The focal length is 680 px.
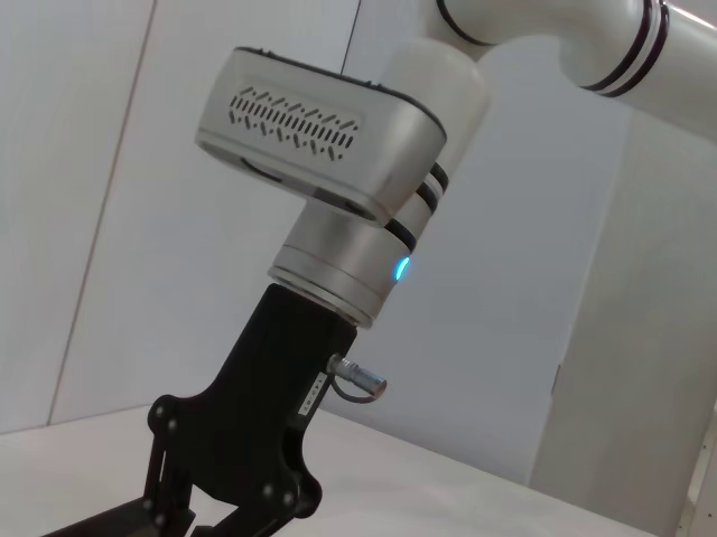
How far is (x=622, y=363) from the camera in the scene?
67.43 inches

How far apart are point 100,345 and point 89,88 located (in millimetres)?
249

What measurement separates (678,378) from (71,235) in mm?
1604

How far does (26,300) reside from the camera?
57.0cm

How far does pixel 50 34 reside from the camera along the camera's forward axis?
515mm

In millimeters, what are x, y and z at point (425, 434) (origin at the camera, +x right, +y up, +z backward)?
(102, -224, -938)

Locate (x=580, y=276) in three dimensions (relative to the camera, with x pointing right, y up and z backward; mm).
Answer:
(300, -7, -895)

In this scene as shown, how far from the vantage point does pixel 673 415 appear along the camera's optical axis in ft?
5.869

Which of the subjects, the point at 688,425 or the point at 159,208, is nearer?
the point at 159,208

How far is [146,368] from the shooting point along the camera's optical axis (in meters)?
0.753

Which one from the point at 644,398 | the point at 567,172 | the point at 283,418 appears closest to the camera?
the point at 283,418

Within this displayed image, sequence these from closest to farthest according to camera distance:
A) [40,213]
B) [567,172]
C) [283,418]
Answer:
[283,418], [40,213], [567,172]

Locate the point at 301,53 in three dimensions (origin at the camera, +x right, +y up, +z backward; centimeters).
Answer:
(-6.1, 27.5, -85.9)

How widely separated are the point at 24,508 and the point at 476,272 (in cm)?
61.7

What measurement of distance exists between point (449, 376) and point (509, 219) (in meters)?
0.227

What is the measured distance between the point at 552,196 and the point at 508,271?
0.114 m

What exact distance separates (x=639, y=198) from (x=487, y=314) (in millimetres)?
1005

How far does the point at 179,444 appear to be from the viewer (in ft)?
1.010

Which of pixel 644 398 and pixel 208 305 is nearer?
pixel 208 305

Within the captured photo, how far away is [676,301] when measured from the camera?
5.600 feet

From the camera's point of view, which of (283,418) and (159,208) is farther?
(159,208)

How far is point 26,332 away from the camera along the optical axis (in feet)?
1.905

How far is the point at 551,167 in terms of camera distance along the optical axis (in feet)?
2.942
